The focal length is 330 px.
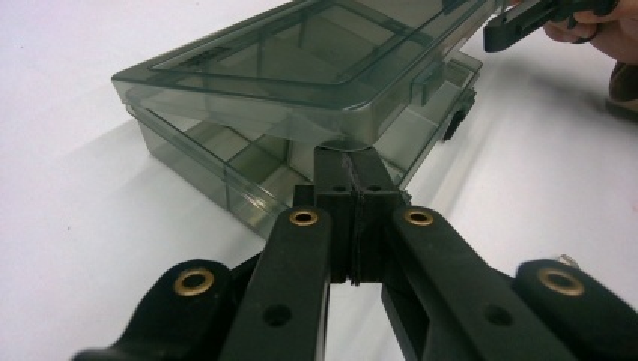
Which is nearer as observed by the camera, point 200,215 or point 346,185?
point 346,185

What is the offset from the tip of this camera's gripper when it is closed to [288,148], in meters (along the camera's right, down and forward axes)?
(-0.028, -0.021, 0.077)

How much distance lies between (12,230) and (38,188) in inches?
0.94

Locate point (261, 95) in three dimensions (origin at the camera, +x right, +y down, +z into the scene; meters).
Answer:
(-0.018, -0.026, 0.100)

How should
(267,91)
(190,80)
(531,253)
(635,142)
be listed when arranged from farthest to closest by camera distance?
1. (635,142)
2. (531,253)
3. (190,80)
4. (267,91)

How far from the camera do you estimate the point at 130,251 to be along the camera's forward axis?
0.148 metres

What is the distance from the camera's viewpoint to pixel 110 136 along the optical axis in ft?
0.618

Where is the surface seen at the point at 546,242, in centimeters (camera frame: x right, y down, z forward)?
(13.7, 3.7, 19.4)

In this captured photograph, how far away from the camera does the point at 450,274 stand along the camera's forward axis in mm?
58

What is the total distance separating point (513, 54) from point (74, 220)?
0.423 meters

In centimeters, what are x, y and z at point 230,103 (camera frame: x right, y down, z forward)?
(-2.9, -2.6, 10.8)

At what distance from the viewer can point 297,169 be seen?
19.4 cm

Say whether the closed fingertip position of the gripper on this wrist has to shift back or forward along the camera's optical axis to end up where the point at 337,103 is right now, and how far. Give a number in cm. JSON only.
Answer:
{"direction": "back", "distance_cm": 1.9}

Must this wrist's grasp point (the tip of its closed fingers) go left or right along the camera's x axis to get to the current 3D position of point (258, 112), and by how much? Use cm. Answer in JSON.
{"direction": "left", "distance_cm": 2.9}

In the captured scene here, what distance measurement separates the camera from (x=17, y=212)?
0.494 ft

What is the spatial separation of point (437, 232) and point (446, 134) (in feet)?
0.587

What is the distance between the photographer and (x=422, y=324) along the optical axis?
0.067 m

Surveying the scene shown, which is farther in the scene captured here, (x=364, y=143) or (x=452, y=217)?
(x=452, y=217)

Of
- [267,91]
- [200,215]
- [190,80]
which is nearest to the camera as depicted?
[267,91]

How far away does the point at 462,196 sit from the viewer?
207 mm

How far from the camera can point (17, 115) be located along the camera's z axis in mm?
186

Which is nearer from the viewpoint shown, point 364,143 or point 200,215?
point 364,143

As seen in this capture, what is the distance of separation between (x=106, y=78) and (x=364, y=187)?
0.217 meters

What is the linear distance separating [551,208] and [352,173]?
7.58 inches

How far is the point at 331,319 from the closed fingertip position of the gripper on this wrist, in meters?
0.068

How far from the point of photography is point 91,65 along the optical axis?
0.223m

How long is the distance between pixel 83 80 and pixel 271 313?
0.769ft
